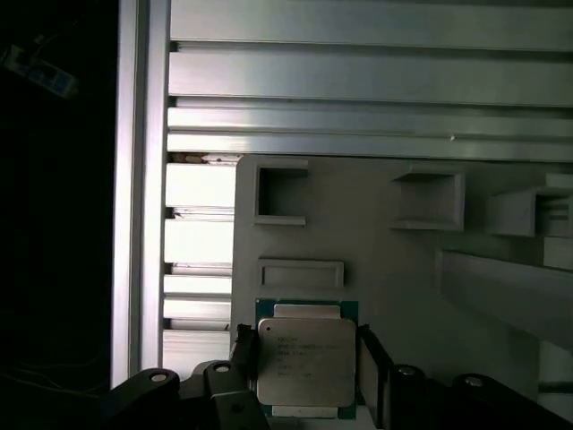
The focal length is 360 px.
**Judge whether the slatted desk @ (359,73) lies more than 100 millimetres away from the camera.
(1) Yes
(2) No**
(1)

**Please compare the grey fixture plate @ (384,269) and the cpu @ (305,368) and say which is nearer to the camera.
(1) the grey fixture plate
(2) the cpu**
(2)

**Does the spot at (389,368) or the spot at (108,175) sit farther from the camera?
(1) the spot at (108,175)
(2) the spot at (389,368)**
(1)

